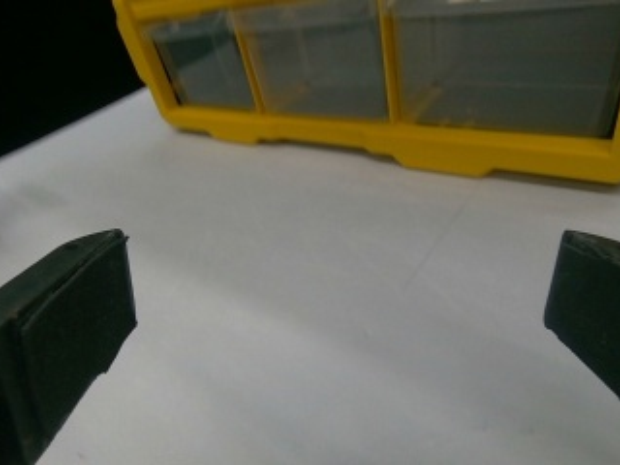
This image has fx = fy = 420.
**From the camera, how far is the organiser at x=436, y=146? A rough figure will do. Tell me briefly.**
Close to 10 inches.

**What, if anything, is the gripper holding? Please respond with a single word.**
Nothing

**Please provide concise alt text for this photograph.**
Two dark gripper fingers are open above a pale surface, with a framed unit of transparent compartments behind them.

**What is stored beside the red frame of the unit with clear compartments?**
The frame of that unit is yellow rather than red.

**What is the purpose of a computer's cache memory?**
Cache memory stores frequently used data so that the processor can access it more quickly.

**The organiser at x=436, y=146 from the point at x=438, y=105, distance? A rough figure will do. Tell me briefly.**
roughly 1 inch

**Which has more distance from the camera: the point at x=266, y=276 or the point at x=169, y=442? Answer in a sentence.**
The point at x=266, y=276 is the farther one.

